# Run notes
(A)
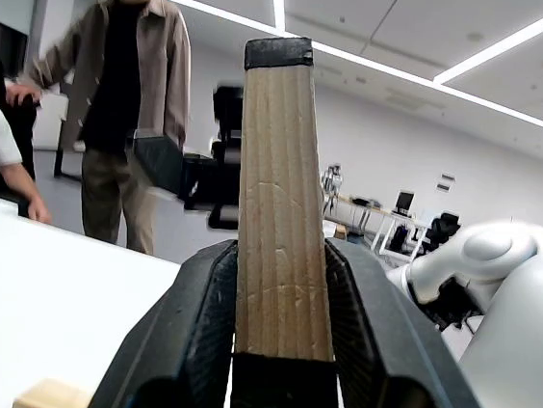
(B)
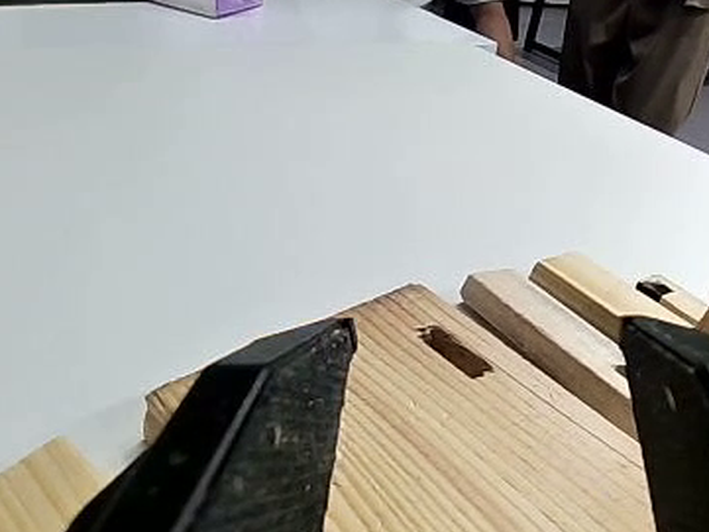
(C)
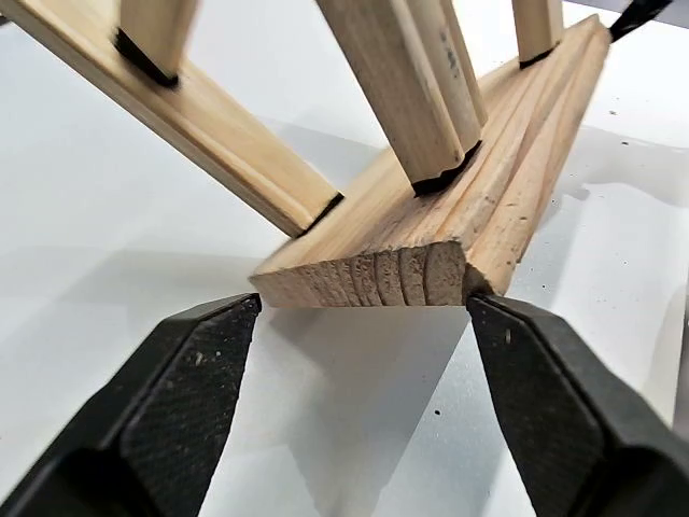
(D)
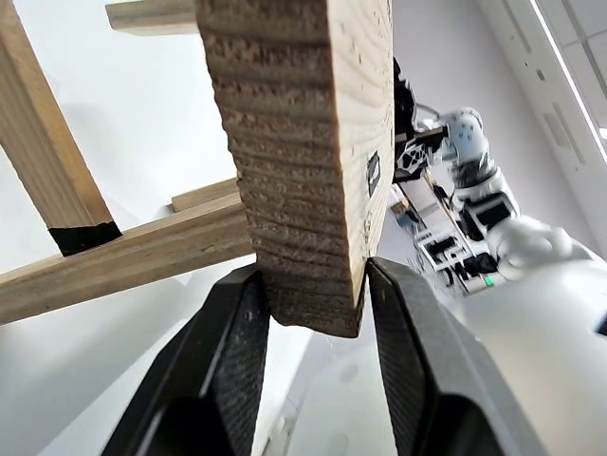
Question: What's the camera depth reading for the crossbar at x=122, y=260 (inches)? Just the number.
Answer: 4.8

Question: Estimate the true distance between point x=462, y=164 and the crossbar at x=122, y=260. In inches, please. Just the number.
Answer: 16.0

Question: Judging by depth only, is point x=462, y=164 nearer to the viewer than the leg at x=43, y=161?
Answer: no

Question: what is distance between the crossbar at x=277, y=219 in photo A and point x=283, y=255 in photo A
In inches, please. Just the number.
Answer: 0.5

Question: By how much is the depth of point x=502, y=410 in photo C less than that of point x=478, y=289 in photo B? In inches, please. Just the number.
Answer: 9.2

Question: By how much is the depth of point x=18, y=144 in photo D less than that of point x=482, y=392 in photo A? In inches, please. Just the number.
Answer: 3.7

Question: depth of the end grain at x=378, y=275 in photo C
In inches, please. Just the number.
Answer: 4.3

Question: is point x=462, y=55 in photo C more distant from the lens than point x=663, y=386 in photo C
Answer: no

